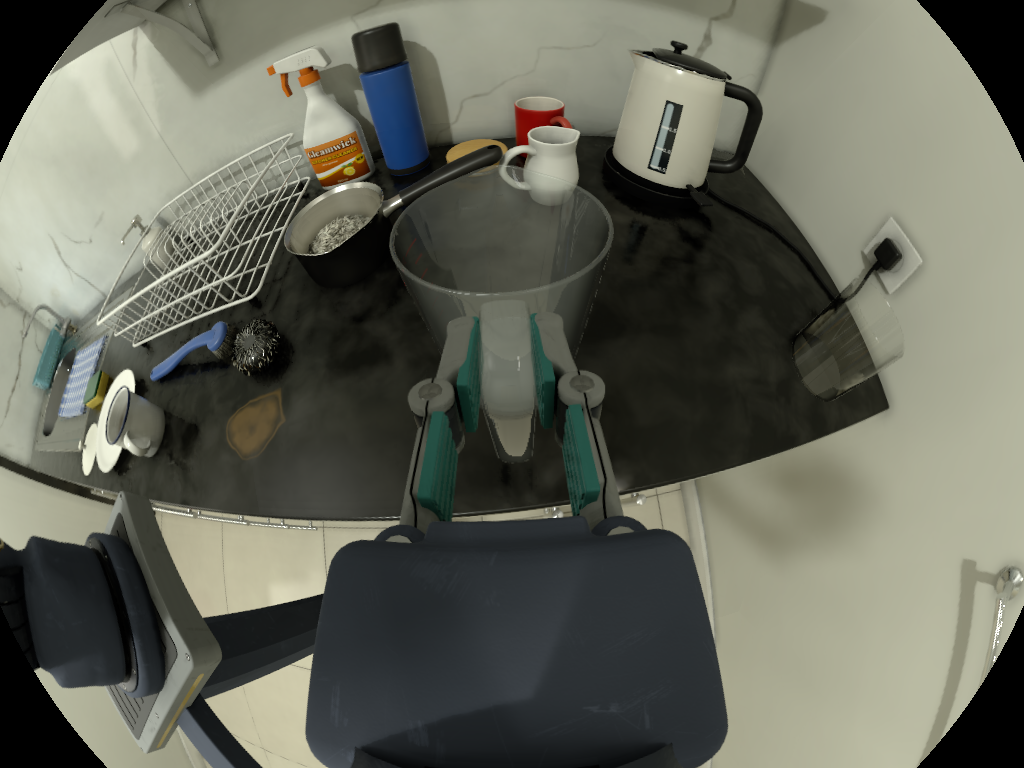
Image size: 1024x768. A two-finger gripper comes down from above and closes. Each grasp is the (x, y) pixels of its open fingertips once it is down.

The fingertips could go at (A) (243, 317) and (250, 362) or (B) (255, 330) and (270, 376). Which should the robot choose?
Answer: B

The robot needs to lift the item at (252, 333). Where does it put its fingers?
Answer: [[242, 382], [282, 323]]

